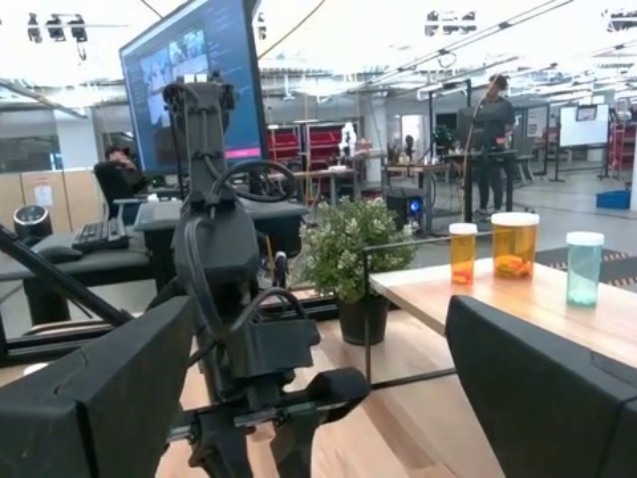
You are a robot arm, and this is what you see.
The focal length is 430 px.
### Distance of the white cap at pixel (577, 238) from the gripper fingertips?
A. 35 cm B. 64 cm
A. 35 cm

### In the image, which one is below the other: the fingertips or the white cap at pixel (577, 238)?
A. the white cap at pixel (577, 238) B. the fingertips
B. the fingertips

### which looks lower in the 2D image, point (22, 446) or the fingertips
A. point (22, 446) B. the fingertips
A. point (22, 446)

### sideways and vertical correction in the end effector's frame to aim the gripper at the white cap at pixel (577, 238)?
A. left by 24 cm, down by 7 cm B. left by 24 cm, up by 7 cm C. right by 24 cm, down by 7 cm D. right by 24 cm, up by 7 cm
C. right by 24 cm, down by 7 cm

